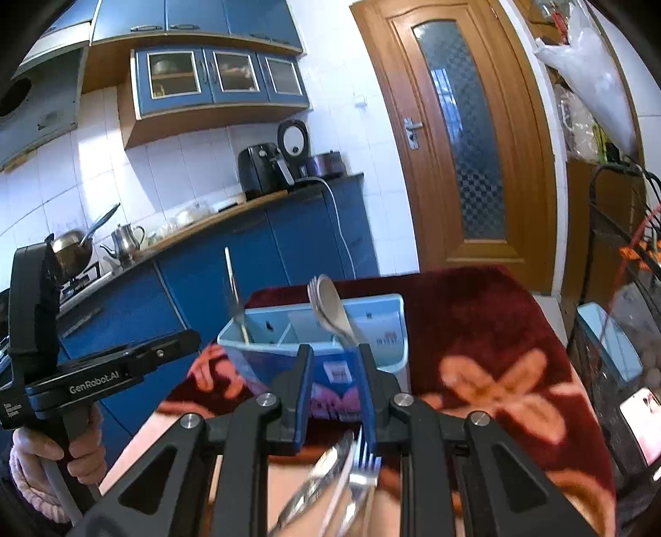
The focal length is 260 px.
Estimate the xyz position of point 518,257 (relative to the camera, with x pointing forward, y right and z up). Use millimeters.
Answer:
(1142, 1046, 83)

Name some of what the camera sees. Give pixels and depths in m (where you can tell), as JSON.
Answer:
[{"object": "fork", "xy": [365, 460], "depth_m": 0.179}, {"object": "metal utensil", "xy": [234, 293], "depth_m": 0.291}, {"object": "caddy", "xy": [315, 331]}]

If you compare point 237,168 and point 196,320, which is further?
point 237,168

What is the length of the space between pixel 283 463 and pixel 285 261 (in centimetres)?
88.5

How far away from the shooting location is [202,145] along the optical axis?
117.6 centimetres

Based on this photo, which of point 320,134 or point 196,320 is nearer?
point 196,320

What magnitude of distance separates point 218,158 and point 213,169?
77 millimetres

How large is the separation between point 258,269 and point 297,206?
13.52 inches

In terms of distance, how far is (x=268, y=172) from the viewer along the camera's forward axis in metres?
1.173

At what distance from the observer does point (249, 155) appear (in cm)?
113.2

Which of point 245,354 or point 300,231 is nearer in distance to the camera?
point 245,354

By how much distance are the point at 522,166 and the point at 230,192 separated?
1.590 meters

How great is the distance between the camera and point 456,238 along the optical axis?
1322 millimetres

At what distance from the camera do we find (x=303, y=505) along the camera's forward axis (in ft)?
0.482

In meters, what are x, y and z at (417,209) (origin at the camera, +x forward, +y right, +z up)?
(1.380, 0.493, 0.341)

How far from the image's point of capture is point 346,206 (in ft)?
4.597

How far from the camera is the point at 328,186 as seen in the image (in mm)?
1185

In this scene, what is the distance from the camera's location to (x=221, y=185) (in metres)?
1.302
